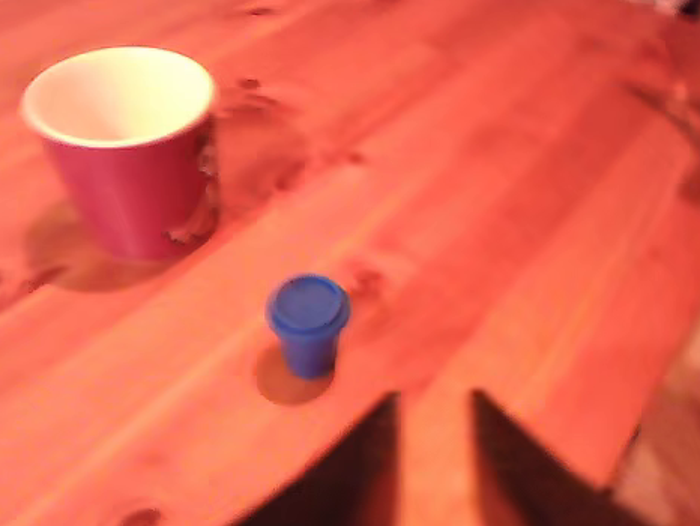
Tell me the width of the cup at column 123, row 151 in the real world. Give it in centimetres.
7.9 centimetres

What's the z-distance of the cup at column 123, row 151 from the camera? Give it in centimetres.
29.4 centimetres

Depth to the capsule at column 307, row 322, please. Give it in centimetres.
28.6 centimetres

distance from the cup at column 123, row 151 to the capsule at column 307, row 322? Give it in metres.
0.109 metres

